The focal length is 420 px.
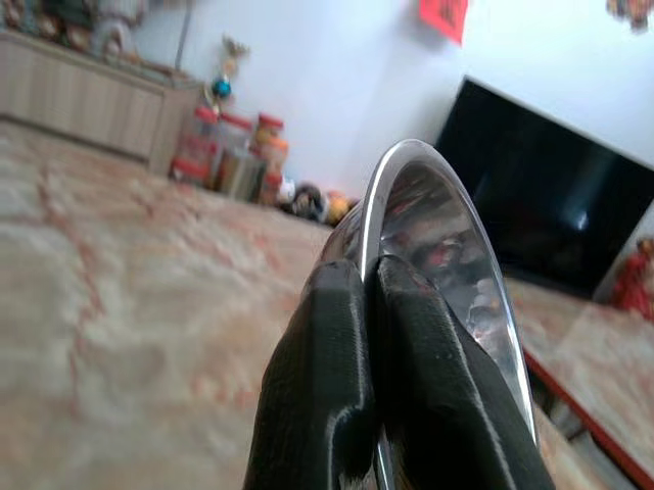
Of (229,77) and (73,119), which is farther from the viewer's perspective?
(229,77)

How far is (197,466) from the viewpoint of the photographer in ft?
0.93

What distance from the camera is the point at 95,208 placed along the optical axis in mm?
589

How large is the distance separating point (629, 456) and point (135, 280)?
2.066ft

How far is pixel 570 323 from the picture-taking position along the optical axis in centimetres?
93.1

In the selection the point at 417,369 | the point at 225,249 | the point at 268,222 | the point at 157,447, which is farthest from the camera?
the point at 268,222

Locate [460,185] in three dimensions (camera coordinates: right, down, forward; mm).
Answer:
(63, -28, 200)

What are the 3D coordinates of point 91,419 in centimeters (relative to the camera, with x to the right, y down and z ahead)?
(-16.6, 12.2, 28.7)

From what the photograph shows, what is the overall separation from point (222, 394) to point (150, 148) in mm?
719

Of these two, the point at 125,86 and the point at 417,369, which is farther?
the point at 125,86

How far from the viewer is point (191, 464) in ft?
0.93

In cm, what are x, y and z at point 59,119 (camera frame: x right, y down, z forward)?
(-56.7, -26.1, 86.5)

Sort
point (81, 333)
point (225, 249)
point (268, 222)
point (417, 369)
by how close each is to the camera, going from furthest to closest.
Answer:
point (268, 222), point (225, 249), point (81, 333), point (417, 369)

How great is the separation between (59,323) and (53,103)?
0.69 m

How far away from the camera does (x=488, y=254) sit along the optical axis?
0.710 feet

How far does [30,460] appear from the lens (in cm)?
24.8

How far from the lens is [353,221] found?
0.364ft

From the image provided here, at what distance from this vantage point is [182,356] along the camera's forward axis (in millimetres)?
377

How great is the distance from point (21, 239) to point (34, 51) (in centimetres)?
57.3

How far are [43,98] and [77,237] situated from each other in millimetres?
532

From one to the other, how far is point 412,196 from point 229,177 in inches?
42.55

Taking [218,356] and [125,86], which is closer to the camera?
[218,356]

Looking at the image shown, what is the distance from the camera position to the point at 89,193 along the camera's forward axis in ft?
2.07
